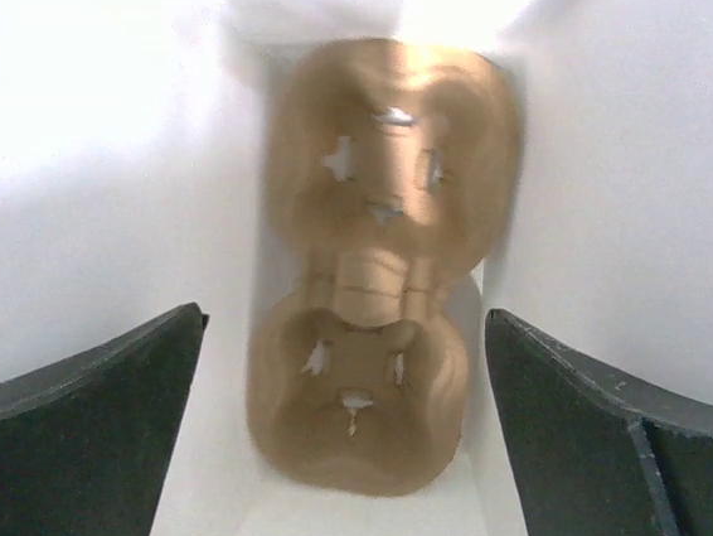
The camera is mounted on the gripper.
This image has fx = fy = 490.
Measured from the camera, the point at (x=580, y=502) is 8.5 centimetres away.
Measured from the camera, the point at (x=30, y=419) is 7.5 centimetres away.
Measured from the camera, the point at (x=155, y=341) is 11.8 centimetres away.
Measured from the camera, the point at (x=11, y=524) is 7.3 centimetres away.
Measured from the camera, the point at (x=588, y=515) is 8.2 centimetres away.
Measured from the camera, the point at (x=668, y=479) is 6.1 centimetres away.
The actual distance between the point at (x=155, y=341) and the point at (x=30, y=419) is close to 4.4 centimetres.
